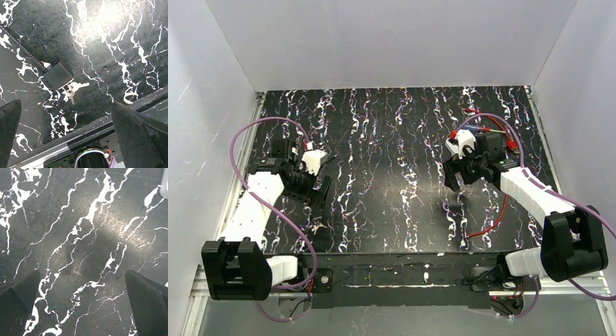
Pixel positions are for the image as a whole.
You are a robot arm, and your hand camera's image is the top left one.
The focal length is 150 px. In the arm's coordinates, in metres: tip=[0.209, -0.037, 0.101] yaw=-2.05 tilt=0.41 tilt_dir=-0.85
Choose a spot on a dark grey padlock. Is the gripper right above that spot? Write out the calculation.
Dark grey padlock: pixel (58, 74)
Where the gripper would land: (58, 74)
Offset right in the picture: about 0.001 m
Offset up in the picture: about -0.002 m
Picture right, in the arm's axes = (cos(yaw), sin(yaw)) = (cos(-2.05), sin(-2.05)) = (-0.461, -0.887)
Picture up, in the arm's axes = (-sin(yaw), cos(yaw)) = (0.887, -0.461)
Move = offset right * picture right + offset up * picture up = 0.001 * (-0.461, -0.887) + (-0.002) * (0.887, -0.461) = (-0.002, 0.000) m
Goal = tip + move = (0.209, -0.037) + (-0.002, 0.000) = (0.207, -0.037) m
Distance to move = sqrt((-0.002)^2 + 0.000^2) = 0.002 m
Lined up (within 0.02 m)? 0.002 < 0.02, so yes
